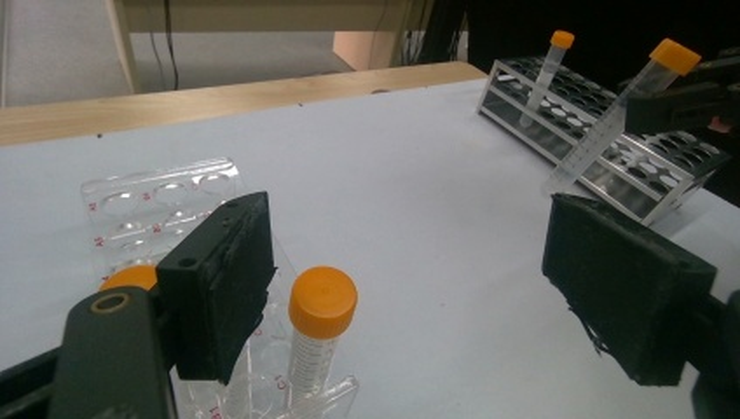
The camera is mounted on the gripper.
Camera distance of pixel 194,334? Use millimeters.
66 mm.
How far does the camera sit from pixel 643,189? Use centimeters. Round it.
37 cm.
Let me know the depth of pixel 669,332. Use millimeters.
68 mm.
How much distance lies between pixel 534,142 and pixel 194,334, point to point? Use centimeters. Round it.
46 cm.
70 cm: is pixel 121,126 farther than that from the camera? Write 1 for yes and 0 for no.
0
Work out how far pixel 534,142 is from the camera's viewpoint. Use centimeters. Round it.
45 cm.
